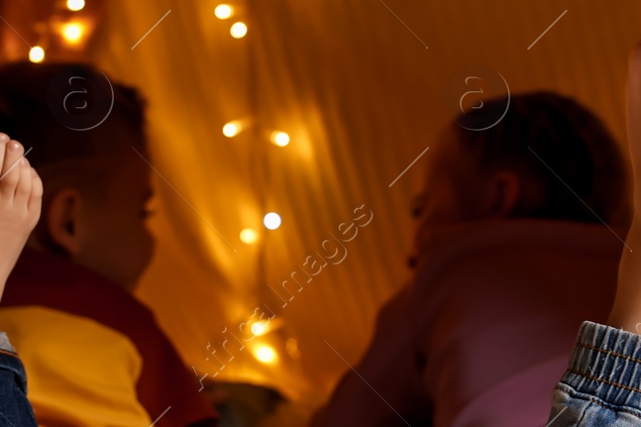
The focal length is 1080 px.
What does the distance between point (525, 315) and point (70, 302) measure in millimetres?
450

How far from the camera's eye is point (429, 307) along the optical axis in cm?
117

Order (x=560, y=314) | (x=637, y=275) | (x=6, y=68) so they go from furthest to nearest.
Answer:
1. (x=6, y=68)
2. (x=560, y=314)
3. (x=637, y=275)

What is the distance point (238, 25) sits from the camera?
1.41 m

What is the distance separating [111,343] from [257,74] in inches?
19.1

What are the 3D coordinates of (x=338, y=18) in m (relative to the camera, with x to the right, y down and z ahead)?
(0.02, -0.26, 1.45)

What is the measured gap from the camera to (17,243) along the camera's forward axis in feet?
2.64

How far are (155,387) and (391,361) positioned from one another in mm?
262

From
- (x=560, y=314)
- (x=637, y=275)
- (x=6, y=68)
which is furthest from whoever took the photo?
(x=6, y=68)

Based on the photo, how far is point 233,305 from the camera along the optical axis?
1.31m

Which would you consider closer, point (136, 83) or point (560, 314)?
point (560, 314)

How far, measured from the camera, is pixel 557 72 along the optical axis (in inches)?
57.5

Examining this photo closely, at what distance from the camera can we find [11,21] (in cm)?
128

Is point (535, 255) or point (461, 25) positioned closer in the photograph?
point (535, 255)

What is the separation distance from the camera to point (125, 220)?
1.22 meters

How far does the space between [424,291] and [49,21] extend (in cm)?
55

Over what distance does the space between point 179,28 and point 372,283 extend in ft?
1.32

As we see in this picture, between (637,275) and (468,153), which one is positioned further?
(468,153)

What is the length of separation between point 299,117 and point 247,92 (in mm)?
75

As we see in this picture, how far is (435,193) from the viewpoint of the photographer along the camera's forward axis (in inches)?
53.1

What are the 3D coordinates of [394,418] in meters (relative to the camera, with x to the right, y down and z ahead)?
(0.08, 0.22, 1.14)

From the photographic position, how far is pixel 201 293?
129cm

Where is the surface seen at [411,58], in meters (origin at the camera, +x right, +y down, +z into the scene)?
(0.12, -0.20, 1.46)
